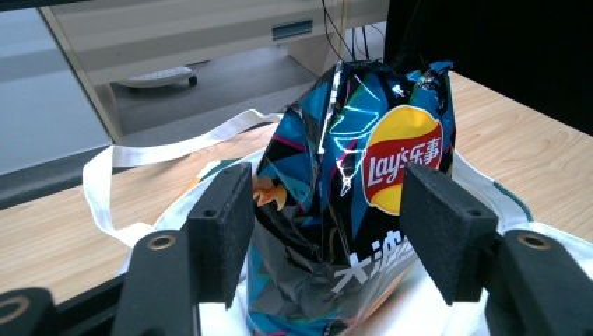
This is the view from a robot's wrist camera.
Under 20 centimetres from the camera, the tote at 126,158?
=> no
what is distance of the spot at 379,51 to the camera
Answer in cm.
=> Looking through the camera, the spot at 379,51 is about 181 centimetres away.
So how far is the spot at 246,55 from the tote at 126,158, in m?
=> The vector from the spot at 246,55 to the tote at 126,158 has a length of 1.99 metres.
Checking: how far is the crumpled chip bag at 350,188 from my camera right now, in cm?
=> The estimated depth of the crumpled chip bag at 350,188 from the camera is 14 centimetres.
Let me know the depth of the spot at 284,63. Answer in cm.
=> Measured from the camera, the spot at 284,63 is 206 centimetres away.
